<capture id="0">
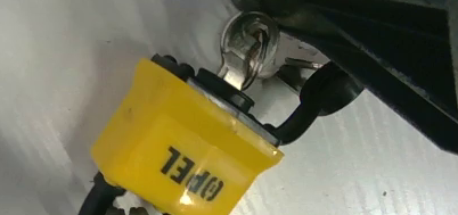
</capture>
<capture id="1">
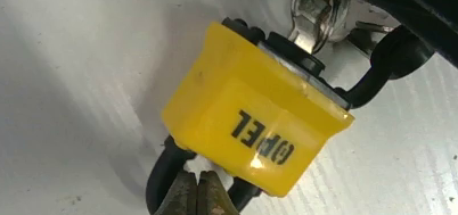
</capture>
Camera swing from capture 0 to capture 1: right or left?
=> left
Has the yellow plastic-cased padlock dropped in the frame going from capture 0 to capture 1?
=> no
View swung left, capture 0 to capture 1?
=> yes
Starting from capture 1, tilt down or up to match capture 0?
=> up
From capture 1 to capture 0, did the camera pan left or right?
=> right
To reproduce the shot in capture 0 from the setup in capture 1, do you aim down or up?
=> up
